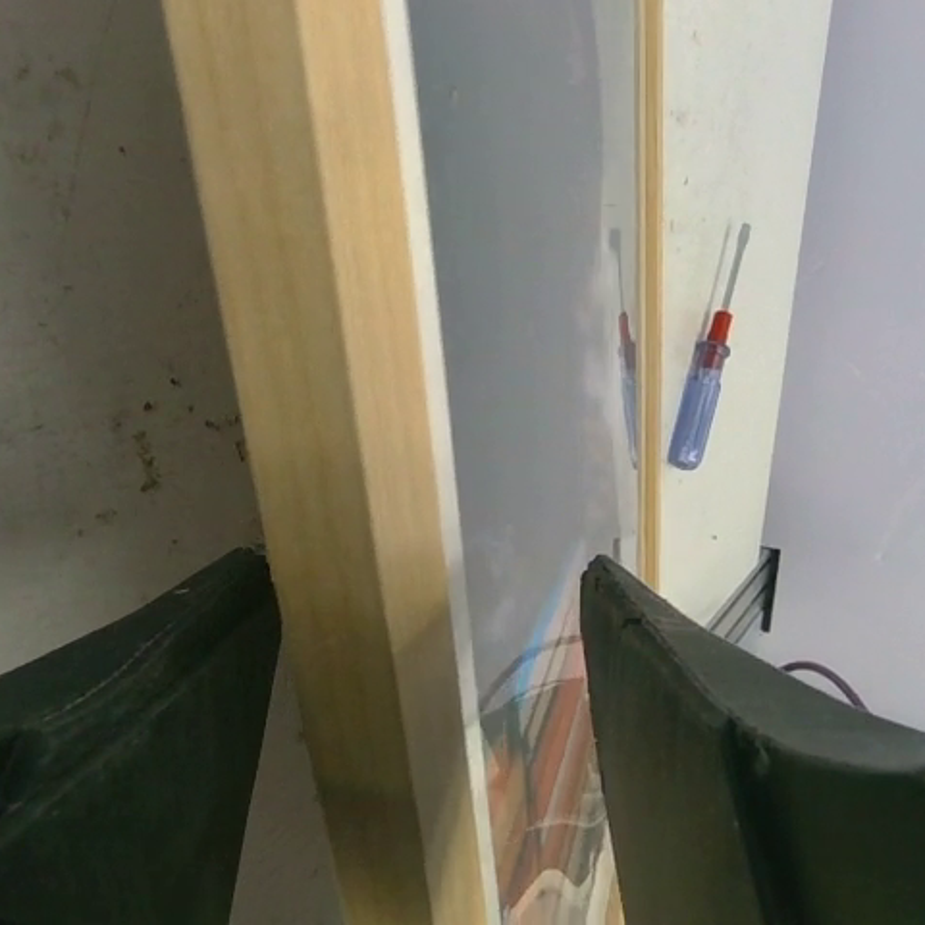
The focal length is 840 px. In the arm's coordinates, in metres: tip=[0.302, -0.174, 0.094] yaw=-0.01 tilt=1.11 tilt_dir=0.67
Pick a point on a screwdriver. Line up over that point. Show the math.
Screwdriver: at (698, 405)
Going straight down, the gripper lands at: (120, 487)
Offset right in the picture ≈ 0.402 m
Offset up in the picture ≈ -0.048 m (measured in the arm's xy plane; from this camera angle, the point appears above the landing spot)
Picture right, in the arm's axes = (cos(yaw), sin(yaw)) = (cos(-0.01), sin(-0.01)) = (1.000, -0.010)
Picture up, in the arm's axes = (-sin(yaw), cos(yaw)) = (0.010, 1.000)
Move = offset right · picture right + offset up · picture up = 0.402 · (1.000, -0.010) + (-0.048) · (0.010, 1.000) = (0.402, -0.052) m
Target = tip + move = (0.302, -0.174) + (0.402, -0.052) = (0.704, -0.226) m
Distance to move = √(0.402² + (-0.052)²) = 0.405 m
Lined up to begin with (within 0.02 m)? 0.405 ≥ 0.02, so no
